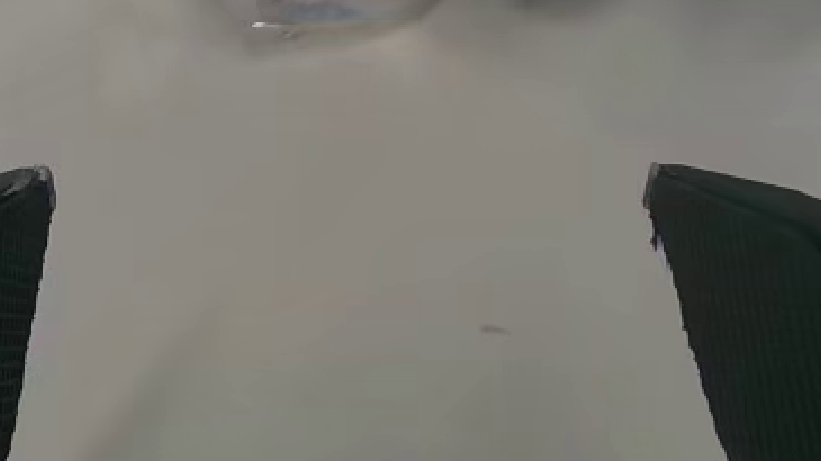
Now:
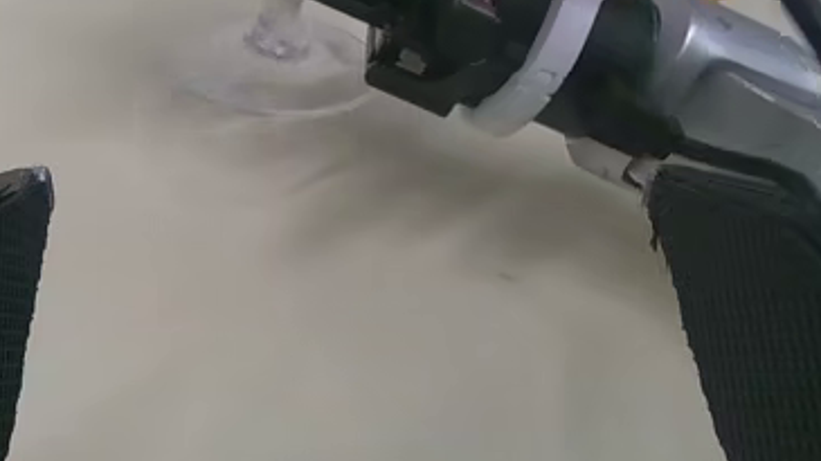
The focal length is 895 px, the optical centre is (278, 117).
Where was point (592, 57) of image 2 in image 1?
moved
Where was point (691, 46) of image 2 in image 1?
moved
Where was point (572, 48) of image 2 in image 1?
moved
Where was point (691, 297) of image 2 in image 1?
on the gripper
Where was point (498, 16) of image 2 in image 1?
moved
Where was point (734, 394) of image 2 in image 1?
on the gripper
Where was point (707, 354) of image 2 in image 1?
on the gripper
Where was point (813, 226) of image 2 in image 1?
on the gripper
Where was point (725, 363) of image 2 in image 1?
on the gripper
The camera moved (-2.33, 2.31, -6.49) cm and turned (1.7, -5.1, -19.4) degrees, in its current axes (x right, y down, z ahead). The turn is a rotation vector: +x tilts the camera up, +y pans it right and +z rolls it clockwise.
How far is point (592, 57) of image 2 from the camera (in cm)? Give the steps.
In image 1: it moved, so can't triangulate
Depth ≈ 25.2 cm
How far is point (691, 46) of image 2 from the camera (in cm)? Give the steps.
In image 1: it moved, so can't triangulate
Depth ≈ 25.2 cm
